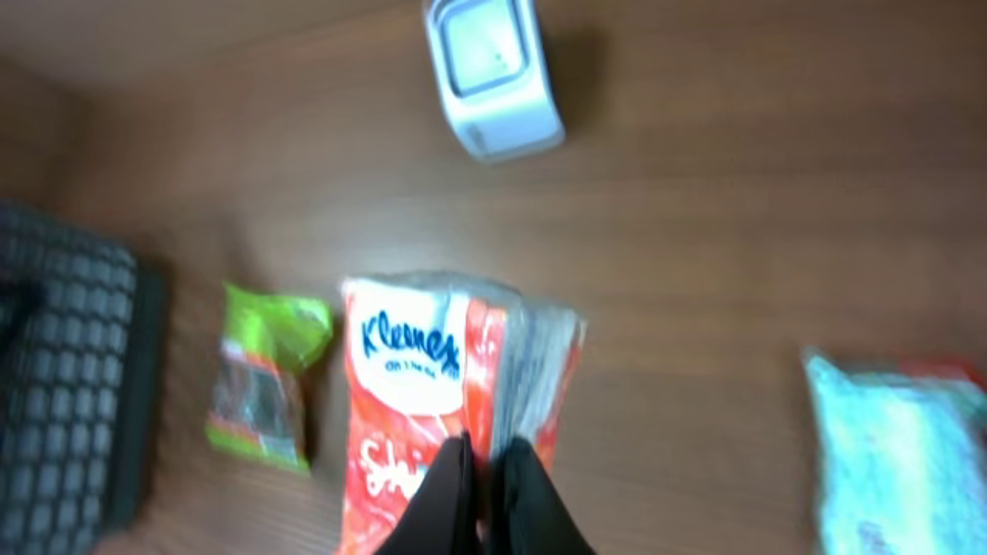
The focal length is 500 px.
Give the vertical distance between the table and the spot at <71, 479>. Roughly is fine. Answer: About 7 cm.
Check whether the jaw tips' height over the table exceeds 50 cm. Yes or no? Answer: No.
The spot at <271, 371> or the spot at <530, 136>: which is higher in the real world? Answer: The spot at <271, 371>.
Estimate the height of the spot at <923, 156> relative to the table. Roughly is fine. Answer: About 0 cm.
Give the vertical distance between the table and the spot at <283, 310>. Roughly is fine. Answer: About 3 cm.
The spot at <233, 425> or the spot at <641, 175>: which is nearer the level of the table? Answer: The spot at <641, 175>.
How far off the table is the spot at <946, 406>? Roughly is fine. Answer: About 4 cm.
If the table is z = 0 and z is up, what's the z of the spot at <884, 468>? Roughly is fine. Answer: About 3 cm.
